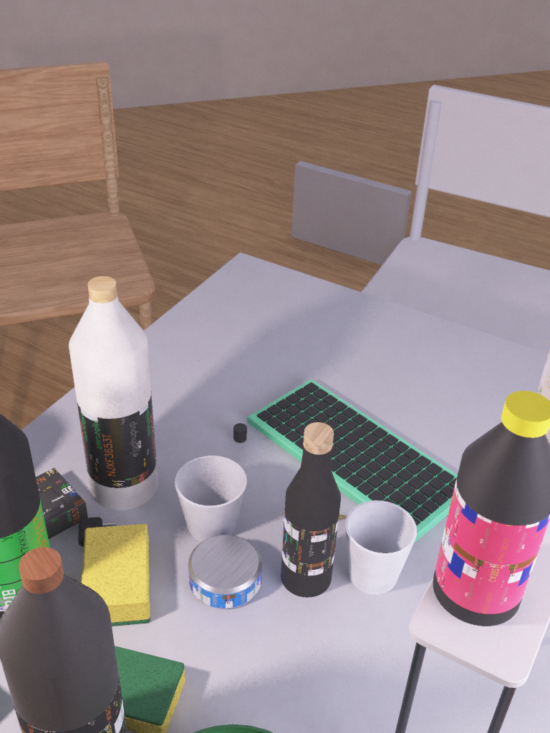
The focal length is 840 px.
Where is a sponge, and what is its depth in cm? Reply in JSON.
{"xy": [119, 570], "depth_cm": 94.1}
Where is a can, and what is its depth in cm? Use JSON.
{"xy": [225, 571], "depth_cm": 95.3}
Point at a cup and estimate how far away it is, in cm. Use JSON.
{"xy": [378, 536], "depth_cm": 100.1}
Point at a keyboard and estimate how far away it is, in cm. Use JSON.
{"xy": [361, 454], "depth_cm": 113.6}
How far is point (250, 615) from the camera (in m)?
0.948
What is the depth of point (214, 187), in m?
3.370
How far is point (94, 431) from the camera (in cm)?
98.9
